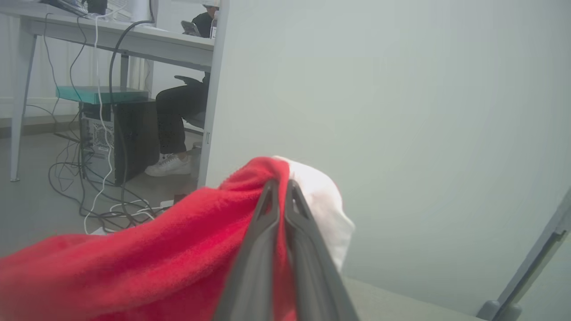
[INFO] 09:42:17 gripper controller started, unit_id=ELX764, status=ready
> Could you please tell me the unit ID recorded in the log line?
ELX764
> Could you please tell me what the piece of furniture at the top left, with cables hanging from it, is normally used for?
Working at or holding equipment
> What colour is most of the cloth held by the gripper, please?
Red
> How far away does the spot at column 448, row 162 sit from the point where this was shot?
528 millimeters
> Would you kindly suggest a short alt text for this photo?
Gripper holding fabric beside a pale panel
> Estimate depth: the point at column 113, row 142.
1063 millimeters
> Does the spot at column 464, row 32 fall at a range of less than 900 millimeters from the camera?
yes
